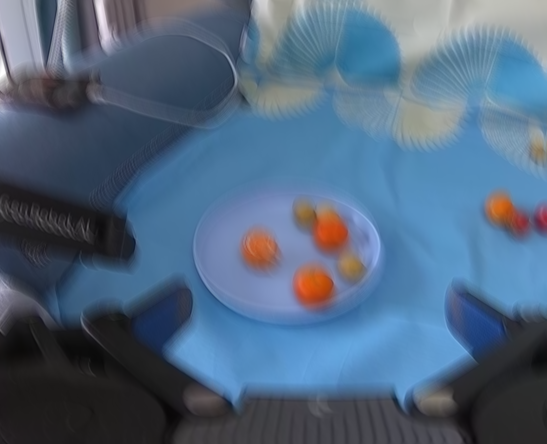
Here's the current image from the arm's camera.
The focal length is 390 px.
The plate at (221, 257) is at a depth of 0.414 m.
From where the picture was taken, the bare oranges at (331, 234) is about 0.410 m away.
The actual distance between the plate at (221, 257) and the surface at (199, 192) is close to 0.132 m.
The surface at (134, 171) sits 0.514 m from the camera.
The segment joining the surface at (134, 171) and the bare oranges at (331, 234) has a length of 0.286 m.
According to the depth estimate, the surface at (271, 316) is 0.337 m from the camera.
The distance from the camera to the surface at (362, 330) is 0.340 m.
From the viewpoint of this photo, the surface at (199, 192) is 0.513 m away.
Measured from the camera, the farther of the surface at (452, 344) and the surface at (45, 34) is the surface at (45, 34).
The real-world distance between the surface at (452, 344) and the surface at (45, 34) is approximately 1.134 m.
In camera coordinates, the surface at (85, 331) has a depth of 0.085 m.
